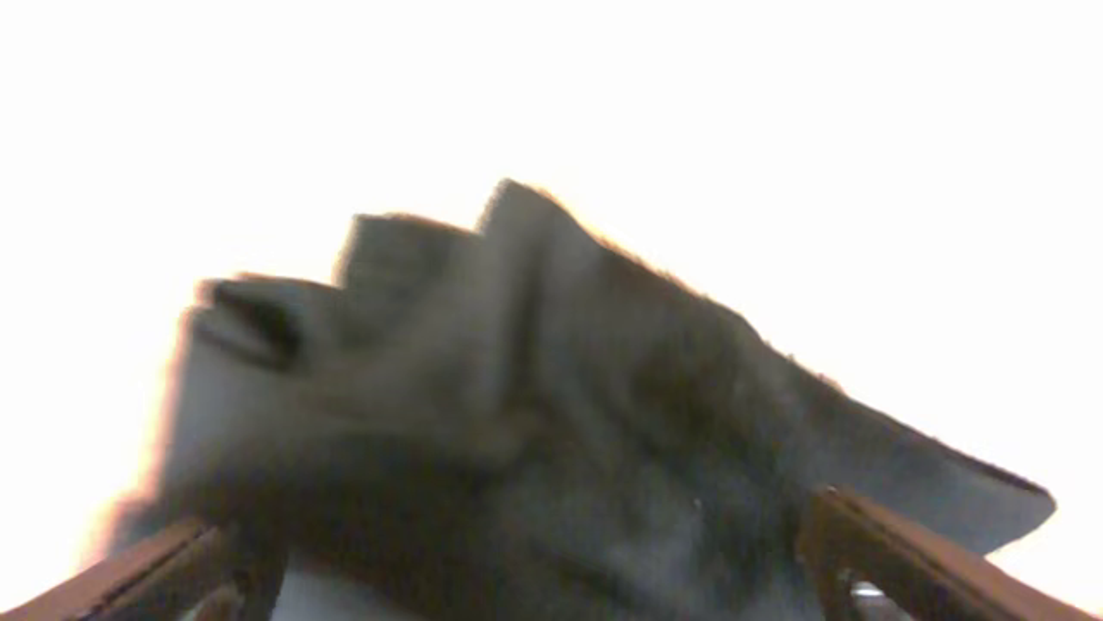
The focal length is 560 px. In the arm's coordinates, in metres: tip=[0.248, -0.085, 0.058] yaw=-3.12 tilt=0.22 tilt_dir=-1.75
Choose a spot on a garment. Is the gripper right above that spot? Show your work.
Garment: at (519, 433)
Going straight down, the gripper lands at: (537, 373)
Gap right in the picture ≈ -0.005 m
Gap up in the picture ≈ -0.019 m
Picture right, in the arm's axes = (cos(yaw), sin(yaw)) = (cos(-3.12), sin(-3.12)) = (-1.000, -0.022)
Picture up, in the arm's axes = (-sin(yaw), cos(yaw)) = (0.022, -1.000)
Move = gap right × picture right + gap up × picture up = -0.005 × (-1.000, -0.022) + (-0.019) × (0.022, -1.000) = (0.005, 0.019) m
New position = tip + move = (0.248, -0.085) + (0.005, 0.019) = (0.253, -0.066) m
Length of the move = √(0.005² + 0.019²) = 0.01965 m
Lined up (within 0.02 m)? 0.01965 < 0.02, so yes
